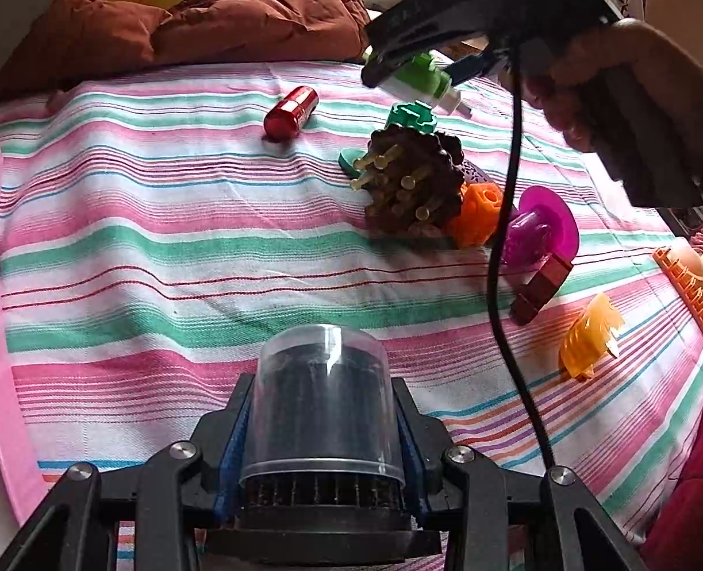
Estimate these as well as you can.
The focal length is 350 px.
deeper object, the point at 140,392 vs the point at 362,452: The point at 140,392.
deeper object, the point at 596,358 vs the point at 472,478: The point at 596,358.
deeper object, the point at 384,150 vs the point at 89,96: The point at 89,96.
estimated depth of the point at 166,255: 14.6 cm.
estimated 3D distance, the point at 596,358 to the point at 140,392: 21.0 cm.
